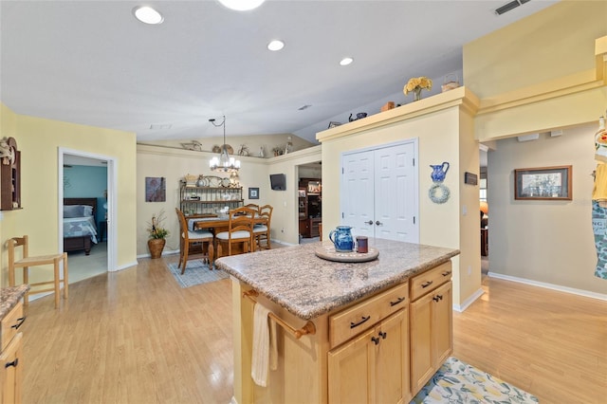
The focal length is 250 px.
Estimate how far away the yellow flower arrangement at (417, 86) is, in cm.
326.2
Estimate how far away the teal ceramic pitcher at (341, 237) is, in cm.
174.4
